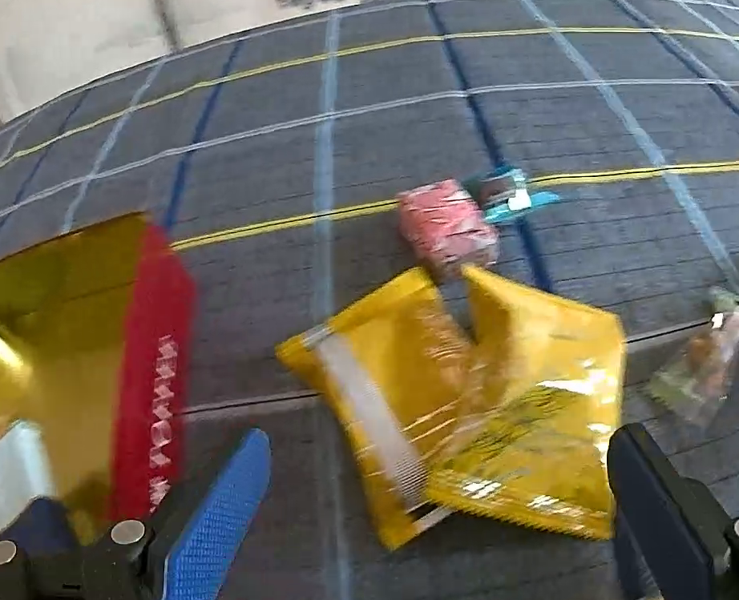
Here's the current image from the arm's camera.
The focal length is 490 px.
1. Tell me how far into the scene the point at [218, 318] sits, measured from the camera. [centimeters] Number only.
24.0
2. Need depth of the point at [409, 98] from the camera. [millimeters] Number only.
333
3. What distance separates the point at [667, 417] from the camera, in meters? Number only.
0.167
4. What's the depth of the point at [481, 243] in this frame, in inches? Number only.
8.4
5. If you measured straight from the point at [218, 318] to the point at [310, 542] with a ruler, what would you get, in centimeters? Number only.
12.0
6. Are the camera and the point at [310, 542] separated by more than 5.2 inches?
yes
